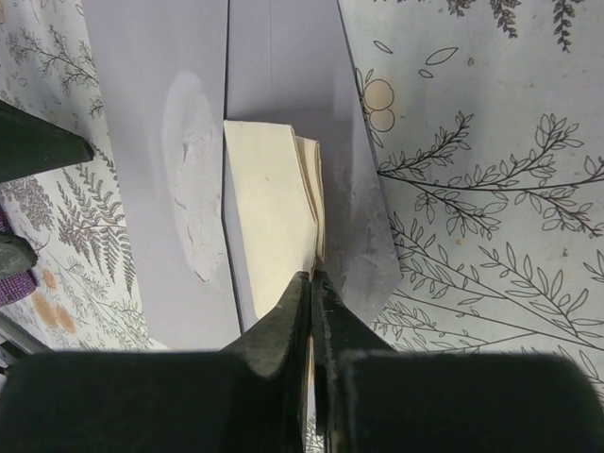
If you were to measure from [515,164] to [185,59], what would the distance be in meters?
0.132

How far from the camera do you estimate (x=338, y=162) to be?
14.5 cm

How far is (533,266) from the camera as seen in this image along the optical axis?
11.9cm

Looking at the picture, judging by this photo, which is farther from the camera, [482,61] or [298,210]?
[298,210]

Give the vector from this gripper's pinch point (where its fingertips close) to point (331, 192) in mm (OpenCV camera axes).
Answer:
(7, -33, 1)

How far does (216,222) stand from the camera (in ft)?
0.637

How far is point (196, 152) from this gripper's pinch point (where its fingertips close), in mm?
81

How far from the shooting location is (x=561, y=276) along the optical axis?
0.116m

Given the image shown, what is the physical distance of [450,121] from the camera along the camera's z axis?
0.389ft

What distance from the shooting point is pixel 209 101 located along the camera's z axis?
16.9 centimetres

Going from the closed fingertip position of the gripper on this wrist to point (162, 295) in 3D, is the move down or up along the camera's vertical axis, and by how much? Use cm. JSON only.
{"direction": "down", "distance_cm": 2.2}

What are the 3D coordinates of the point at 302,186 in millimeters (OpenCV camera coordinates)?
(0, -13, 132)

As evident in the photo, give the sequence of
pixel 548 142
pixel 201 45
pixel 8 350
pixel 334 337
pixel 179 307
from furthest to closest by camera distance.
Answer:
pixel 8 350, pixel 179 307, pixel 201 45, pixel 548 142, pixel 334 337

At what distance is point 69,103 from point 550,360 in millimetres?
263

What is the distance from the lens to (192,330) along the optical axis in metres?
0.242

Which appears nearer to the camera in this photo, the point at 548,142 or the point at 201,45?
the point at 548,142

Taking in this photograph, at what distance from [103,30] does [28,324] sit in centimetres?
36.1

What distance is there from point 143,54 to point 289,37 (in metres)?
0.079

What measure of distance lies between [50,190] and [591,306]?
31.2cm

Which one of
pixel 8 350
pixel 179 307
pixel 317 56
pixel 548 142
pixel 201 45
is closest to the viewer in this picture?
pixel 548 142

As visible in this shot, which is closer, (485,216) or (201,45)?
(485,216)

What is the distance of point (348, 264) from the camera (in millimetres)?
158

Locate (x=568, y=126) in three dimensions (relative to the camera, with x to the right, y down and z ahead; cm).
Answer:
(6.8, -2.6, 10.2)

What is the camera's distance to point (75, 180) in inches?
10.25

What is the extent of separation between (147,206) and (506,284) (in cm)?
17.9

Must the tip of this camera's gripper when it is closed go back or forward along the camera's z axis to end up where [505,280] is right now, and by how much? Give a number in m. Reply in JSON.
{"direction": "back", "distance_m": 0.024}

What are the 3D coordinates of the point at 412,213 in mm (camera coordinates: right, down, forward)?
(37, -4, 136)
